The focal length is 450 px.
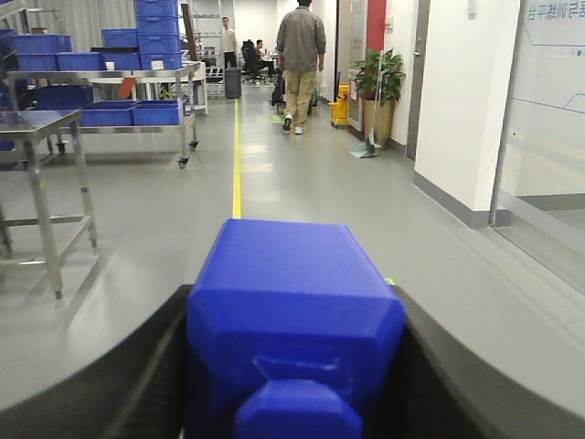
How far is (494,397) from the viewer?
7.0 cm

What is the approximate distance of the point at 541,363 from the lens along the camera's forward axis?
163.0 cm

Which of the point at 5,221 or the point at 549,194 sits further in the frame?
the point at 5,221

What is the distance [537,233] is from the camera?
2.389 meters

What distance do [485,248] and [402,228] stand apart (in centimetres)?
48.7

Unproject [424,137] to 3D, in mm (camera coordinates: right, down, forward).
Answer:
(978, -508, 3384)

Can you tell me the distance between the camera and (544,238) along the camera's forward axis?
91.94 inches

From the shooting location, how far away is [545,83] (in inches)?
88.04

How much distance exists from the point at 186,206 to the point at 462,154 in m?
1.877

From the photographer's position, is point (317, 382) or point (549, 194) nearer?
point (317, 382)

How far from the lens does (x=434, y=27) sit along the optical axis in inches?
122.64

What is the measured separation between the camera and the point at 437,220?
290.8 centimetres

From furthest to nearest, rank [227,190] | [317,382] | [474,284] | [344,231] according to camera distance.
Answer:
[227,190], [474,284], [344,231], [317,382]

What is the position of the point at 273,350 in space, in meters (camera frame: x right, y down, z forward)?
(-0.004, 0.028, 0.087)

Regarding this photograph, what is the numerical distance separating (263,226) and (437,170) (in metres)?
3.258

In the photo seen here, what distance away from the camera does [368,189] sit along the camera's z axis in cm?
352.5

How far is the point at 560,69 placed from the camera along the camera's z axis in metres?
2.124

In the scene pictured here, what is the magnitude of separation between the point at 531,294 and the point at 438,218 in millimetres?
960

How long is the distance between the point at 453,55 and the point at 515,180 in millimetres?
910

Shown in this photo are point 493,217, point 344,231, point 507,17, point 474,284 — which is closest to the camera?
point 344,231

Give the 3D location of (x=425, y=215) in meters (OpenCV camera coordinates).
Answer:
(0.873, 0.064, 2.995)

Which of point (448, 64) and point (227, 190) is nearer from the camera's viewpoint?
point (448, 64)

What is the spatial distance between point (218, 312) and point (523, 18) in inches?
108.70
